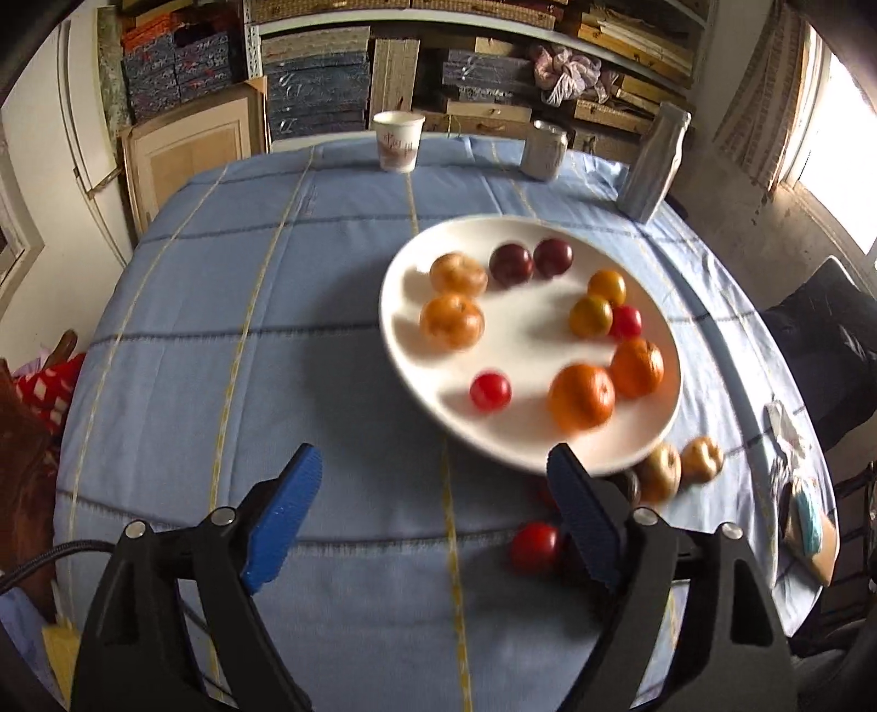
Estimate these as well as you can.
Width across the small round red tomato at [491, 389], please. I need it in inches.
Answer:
1 in
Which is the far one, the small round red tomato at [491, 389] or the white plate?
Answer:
the white plate
